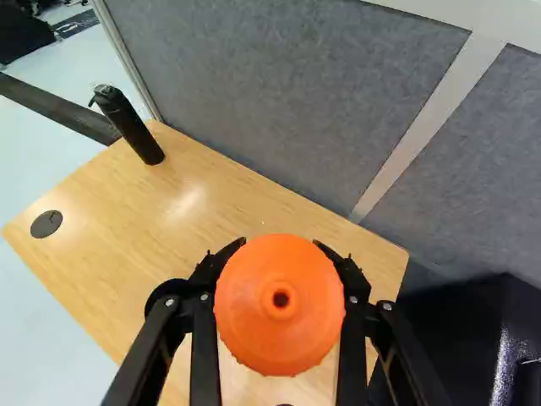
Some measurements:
At which pixel can you see a tall black bottle, and how far away, in cm?
(127, 125), 56.6 centimetres
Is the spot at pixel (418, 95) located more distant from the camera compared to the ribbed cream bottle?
no ribbed cream bottle in view
What depth would a depth sensor at the camera report for the spot at pixel (139, 309) (cm)? Number only.
48.9
